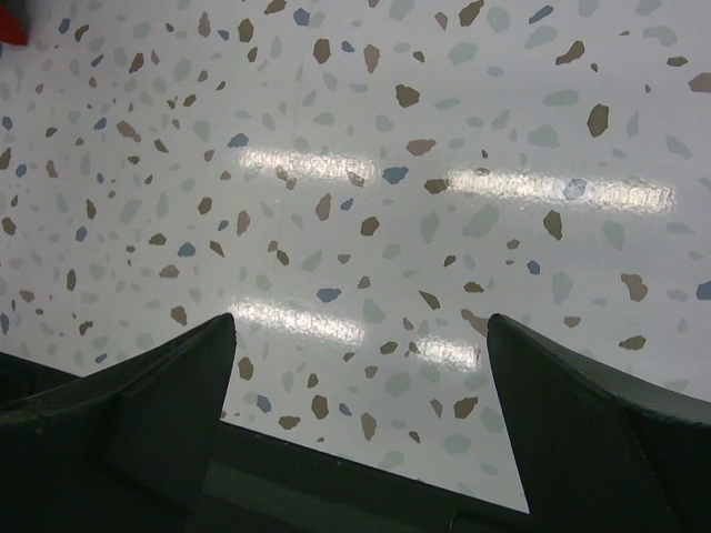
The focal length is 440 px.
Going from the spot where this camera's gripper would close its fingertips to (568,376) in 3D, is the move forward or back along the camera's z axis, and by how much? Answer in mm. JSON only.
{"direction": "back", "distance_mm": 58}

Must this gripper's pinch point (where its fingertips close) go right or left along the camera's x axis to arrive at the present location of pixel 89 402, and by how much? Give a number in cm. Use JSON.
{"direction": "left", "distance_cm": 4.6}

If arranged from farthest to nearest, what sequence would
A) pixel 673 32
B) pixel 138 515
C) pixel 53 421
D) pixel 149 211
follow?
pixel 149 211
pixel 673 32
pixel 138 515
pixel 53 421

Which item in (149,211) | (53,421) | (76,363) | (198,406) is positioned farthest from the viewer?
(76,363)

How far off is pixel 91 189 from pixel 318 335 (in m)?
0.259

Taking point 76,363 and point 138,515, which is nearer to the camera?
point 138,515

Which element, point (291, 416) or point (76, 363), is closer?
point (291, 416)

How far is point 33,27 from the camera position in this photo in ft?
1.365

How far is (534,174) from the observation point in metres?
0.289

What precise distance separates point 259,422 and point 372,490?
4.15 inches

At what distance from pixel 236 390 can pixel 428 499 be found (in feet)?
0.570

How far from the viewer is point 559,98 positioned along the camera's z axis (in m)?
0.283

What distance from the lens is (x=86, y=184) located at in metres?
0.403

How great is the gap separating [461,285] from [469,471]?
0.132m

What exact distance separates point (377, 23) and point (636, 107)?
0.607ft

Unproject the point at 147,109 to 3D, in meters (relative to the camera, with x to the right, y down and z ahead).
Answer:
(-0.191, -0.144, 0.380)

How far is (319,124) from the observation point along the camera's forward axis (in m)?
0.334

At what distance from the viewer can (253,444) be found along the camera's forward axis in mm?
357

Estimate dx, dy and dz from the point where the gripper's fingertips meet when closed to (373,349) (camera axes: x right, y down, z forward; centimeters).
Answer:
(0.8, 3.9, 17.7)

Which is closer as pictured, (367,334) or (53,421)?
(53,421)

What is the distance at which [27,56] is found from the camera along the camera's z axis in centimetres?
42.0

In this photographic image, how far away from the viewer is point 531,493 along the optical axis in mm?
111

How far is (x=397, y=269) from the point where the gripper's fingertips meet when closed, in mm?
173

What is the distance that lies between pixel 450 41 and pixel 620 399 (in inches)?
11.49

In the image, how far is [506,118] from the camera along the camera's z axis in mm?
294

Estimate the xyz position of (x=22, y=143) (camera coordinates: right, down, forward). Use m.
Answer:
(-0.337, -0.128, 0.426)

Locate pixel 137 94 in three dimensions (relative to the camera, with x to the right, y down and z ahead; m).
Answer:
(-0.201, -0.158, 0.383)
